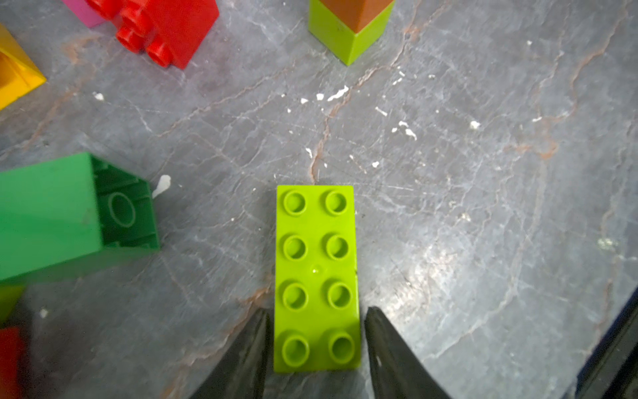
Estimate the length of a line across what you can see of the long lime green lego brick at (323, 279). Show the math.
True size ≈ 3.1 cm
Edge pixels: (275, 279), (357, 279)
Size in the image = 357 − 275 = 82 px
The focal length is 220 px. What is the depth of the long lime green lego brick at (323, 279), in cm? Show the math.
Depth = focal length × true size ÷ size in the image = 220 × 3.1 ÷ 82 = 8.3 cm
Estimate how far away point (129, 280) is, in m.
0.096
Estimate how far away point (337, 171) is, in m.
0.113
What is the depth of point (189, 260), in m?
0.100
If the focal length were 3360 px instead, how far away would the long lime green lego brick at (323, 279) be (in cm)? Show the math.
Depth = focal length × true size ÷ size in the image = 3360 × 3.1 ÷ 82 = 127.0 cm
